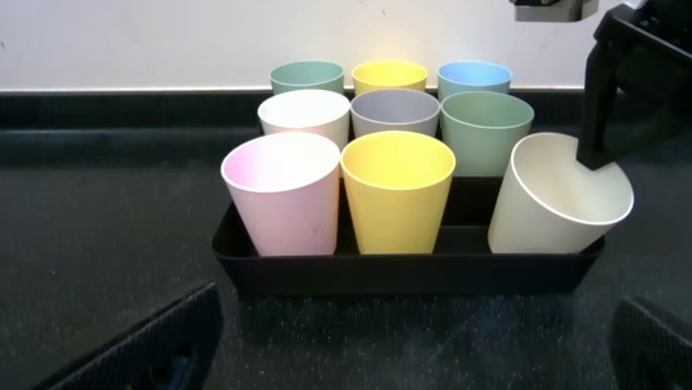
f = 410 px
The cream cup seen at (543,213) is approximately 3.1 inches in width.
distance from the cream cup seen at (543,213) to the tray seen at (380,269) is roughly 4.2 inches
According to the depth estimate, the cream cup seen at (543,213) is 9.6 inches from the camera.
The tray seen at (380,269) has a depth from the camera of 10.5 inches.
